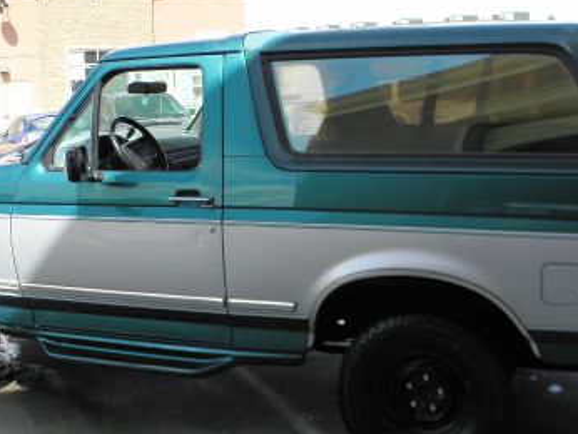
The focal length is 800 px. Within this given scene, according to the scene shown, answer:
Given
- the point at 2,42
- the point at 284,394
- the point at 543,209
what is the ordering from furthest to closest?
1. the point at 2,42
2. the point at 284,394
3. the point at 543,209

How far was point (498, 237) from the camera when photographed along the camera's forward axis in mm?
3538

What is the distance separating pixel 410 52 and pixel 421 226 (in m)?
0.82

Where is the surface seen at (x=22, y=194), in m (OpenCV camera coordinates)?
(-1.47, -0.12, 4.33)

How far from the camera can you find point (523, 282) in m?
3.55

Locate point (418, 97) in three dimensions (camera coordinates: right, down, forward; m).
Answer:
(0.60, -0.55, 3.77)

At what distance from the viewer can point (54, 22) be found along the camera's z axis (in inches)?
1204

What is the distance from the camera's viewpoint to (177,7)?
32.1 metres

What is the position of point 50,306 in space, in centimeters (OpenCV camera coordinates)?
(-133, 50, 439)

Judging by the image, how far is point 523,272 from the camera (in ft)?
11.6

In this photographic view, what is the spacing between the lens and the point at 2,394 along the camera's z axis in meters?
4.89

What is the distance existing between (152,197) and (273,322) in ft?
2.87

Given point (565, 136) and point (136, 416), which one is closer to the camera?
point (565, 136)

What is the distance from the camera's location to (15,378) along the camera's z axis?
519 cm

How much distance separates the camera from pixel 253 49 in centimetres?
398

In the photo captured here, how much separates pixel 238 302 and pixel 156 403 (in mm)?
1213

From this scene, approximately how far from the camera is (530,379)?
17.0 ft

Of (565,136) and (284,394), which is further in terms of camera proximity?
(284,394)

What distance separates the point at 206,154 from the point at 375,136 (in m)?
0.83

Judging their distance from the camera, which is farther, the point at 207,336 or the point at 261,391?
the point at 261,391

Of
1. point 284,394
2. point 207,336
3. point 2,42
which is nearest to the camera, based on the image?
point 207,336

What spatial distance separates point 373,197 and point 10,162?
2.20 meters

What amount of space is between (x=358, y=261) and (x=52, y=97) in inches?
1160
